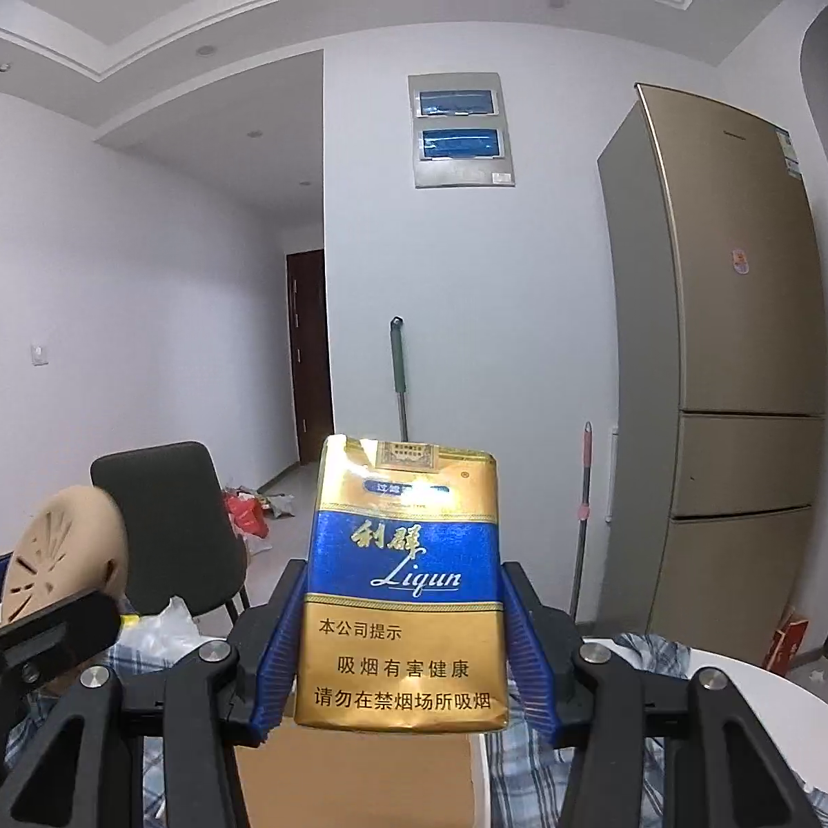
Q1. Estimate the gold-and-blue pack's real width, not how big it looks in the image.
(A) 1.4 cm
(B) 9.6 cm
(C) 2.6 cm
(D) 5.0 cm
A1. (D) 5.0 cm

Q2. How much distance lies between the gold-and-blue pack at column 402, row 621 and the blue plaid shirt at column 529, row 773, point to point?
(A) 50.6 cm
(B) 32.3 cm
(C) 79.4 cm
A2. (B) 32.3 cm

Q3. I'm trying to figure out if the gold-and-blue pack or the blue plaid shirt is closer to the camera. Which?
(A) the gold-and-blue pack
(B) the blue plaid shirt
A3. (A) the gold-and-blue pack

